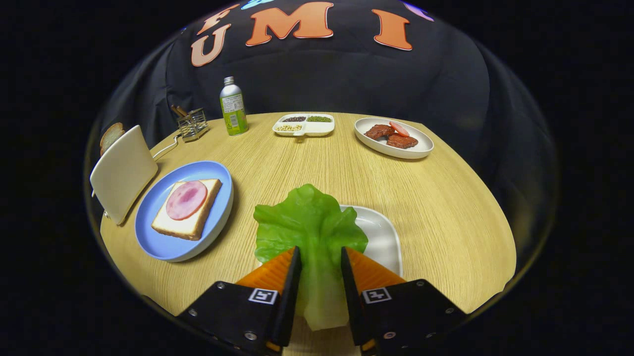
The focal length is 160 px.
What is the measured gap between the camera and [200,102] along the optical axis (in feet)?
2.033

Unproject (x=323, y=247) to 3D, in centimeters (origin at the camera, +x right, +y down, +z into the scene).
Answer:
(0.2, 6.6, 13.7)

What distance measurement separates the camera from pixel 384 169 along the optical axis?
271mm

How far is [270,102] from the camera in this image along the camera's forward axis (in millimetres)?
594

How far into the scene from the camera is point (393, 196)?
0.222 meters

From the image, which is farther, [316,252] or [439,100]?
[439,100]

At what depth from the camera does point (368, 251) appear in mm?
154

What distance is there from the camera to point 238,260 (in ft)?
0.470

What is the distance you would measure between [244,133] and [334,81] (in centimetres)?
40.3

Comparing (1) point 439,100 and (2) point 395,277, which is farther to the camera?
(1) point 439,100

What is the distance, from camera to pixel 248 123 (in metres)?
0.475

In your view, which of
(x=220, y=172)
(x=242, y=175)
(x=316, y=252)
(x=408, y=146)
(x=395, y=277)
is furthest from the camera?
(x=408, y=146)

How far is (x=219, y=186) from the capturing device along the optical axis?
21.3 cm

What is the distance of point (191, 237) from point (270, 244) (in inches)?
4.27

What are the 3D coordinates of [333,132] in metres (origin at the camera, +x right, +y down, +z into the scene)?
(0.032, -0.153, 0.394)

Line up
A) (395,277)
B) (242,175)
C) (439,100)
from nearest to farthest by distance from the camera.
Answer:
(395,277) → (242,175) → (439,100)

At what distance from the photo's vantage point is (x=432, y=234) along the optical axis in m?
0.166

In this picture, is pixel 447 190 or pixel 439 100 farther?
pixel 439 100

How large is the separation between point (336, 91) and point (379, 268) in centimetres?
65.3

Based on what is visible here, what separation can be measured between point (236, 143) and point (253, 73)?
449 mm

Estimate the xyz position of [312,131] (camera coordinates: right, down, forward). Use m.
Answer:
(-0.020, -0.140, 0.357)

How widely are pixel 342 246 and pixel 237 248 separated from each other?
4.66 inches

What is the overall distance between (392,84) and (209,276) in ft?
2.554
